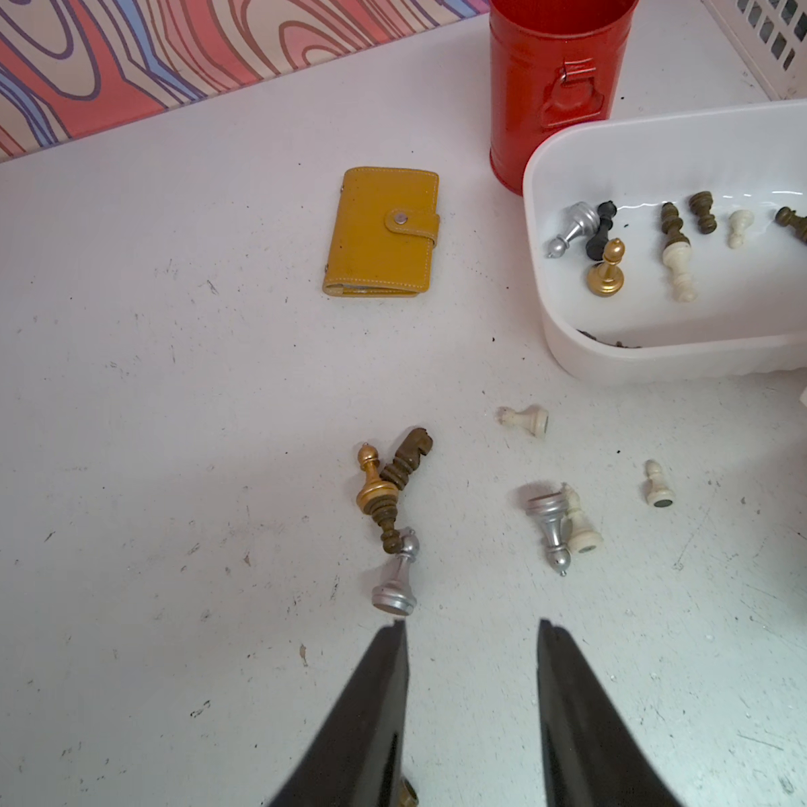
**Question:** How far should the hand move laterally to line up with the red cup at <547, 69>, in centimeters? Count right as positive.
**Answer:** +4.9

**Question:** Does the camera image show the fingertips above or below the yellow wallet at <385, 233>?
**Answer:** Below

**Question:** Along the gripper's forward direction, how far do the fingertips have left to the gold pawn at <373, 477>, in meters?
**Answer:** 0.164

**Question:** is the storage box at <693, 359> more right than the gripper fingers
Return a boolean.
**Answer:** True

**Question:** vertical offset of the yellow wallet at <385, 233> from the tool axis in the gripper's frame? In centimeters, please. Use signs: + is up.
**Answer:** +3.8

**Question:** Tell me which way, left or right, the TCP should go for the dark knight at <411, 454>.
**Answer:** left

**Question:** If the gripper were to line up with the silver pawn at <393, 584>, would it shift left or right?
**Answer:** left

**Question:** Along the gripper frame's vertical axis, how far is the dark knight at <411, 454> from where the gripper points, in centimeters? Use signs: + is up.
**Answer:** -6.7

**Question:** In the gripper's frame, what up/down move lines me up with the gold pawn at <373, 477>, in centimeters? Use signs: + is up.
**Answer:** -7.8

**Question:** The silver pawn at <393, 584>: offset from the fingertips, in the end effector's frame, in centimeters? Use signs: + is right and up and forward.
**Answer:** (-4.0, -11.0, +11.5)

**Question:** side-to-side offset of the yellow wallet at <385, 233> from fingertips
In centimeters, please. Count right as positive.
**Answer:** -6.1

